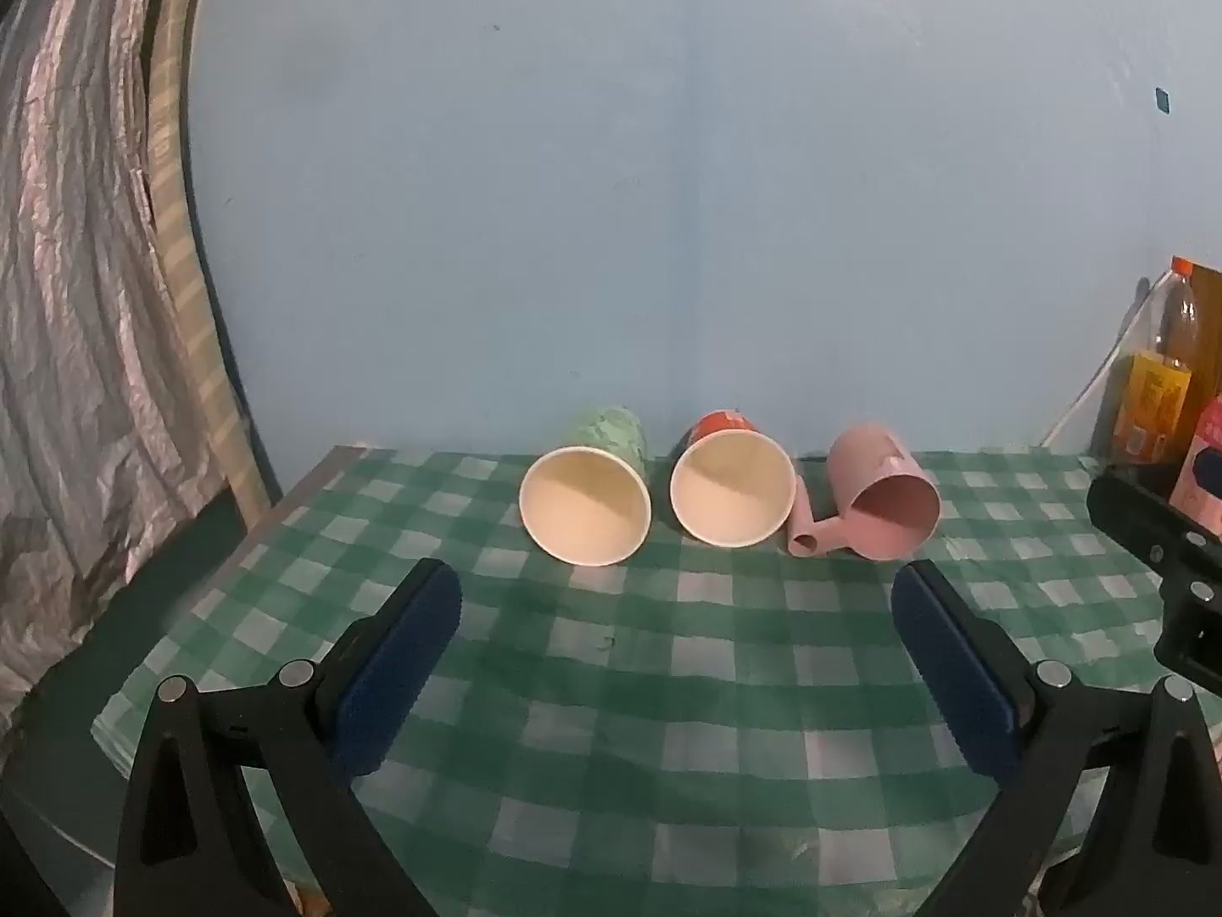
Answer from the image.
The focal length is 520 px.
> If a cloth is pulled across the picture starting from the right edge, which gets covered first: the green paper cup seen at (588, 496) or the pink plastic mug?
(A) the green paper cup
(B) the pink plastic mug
B
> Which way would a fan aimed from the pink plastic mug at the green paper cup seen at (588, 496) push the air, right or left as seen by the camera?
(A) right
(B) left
B
